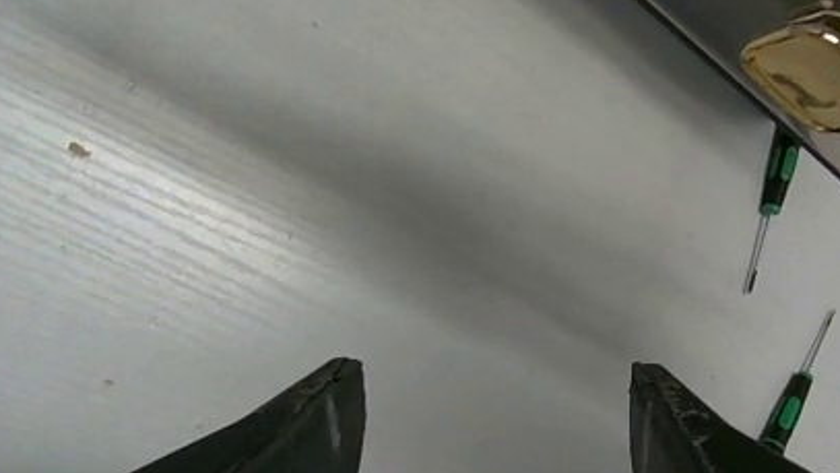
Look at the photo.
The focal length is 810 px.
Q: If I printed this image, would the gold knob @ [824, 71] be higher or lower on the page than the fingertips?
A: The gold knob @ [824, 71] is higher in the image.
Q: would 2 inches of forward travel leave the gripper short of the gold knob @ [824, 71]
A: Yep
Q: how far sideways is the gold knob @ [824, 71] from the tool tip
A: It's 3.0 inches to the right.
